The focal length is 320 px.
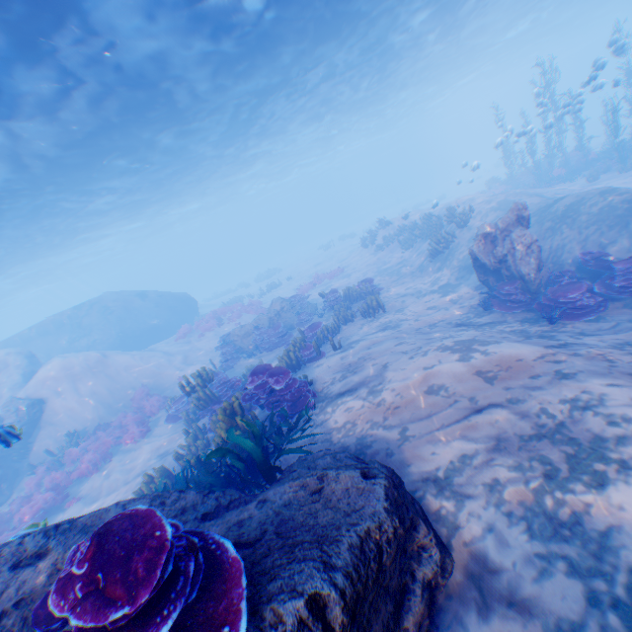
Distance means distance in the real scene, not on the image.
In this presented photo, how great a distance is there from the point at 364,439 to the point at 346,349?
228 inches

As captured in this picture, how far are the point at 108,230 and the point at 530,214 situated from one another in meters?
38.7

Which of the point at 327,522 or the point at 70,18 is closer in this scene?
the point at 327,522

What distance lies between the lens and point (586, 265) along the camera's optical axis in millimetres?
9266

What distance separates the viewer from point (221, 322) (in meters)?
23.1

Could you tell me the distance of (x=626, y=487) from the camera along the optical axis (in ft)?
10.4

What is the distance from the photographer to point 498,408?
468 centimetres

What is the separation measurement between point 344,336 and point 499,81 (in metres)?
75.3

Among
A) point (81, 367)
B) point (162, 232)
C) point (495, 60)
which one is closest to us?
point (81, 367)

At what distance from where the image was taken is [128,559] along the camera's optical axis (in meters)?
2.15

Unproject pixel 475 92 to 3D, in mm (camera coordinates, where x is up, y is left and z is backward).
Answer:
(43354, -30912, -61250)

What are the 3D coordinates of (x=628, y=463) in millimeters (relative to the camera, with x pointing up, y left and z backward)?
(-1566, -3315, -3352)

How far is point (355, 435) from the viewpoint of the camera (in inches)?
222

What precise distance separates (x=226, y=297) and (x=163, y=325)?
44.4 ft

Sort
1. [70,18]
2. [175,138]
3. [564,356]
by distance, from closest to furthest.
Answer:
[564,356], [70,18], [175,138]

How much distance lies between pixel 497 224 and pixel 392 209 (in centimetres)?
4943

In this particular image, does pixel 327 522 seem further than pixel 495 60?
No

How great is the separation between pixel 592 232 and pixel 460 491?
33.0ft

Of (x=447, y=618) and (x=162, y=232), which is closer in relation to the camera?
(x=447, y=618)

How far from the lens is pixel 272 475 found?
4.87 metres

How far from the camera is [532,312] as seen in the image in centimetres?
934

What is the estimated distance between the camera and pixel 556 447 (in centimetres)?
380

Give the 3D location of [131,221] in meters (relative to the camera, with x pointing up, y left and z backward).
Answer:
(10.64, 20.78, -35.66)
